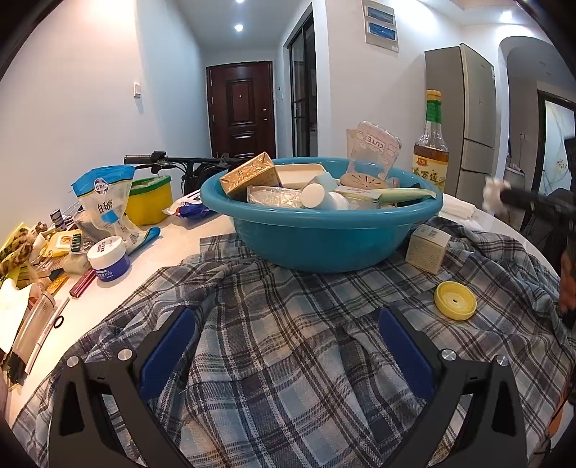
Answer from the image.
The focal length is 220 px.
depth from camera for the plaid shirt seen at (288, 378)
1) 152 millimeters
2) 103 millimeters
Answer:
1
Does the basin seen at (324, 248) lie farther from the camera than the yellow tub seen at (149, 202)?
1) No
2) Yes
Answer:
1
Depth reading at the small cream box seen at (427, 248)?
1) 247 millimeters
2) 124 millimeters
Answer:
1
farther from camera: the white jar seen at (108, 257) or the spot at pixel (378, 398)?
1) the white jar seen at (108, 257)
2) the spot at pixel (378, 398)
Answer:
1
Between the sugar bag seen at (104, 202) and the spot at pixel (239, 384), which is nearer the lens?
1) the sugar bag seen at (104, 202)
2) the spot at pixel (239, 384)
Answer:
2
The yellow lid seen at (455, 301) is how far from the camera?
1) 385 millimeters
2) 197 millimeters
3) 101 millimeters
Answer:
2
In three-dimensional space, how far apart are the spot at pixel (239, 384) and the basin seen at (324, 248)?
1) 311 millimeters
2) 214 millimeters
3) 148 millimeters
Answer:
3
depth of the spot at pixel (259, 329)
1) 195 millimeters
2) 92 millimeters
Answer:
1
